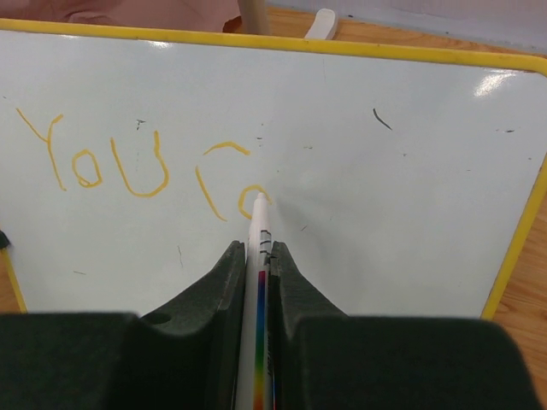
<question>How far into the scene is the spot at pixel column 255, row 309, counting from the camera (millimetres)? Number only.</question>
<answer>116</answer>
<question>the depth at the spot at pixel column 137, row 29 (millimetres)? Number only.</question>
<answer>189</answer>
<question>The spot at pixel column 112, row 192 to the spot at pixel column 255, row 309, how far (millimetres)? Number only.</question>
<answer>159</answer>
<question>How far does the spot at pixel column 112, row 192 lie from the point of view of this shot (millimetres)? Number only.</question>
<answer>235</answer>
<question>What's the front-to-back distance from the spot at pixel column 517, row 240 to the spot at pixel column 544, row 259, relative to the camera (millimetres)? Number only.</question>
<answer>164</answer>
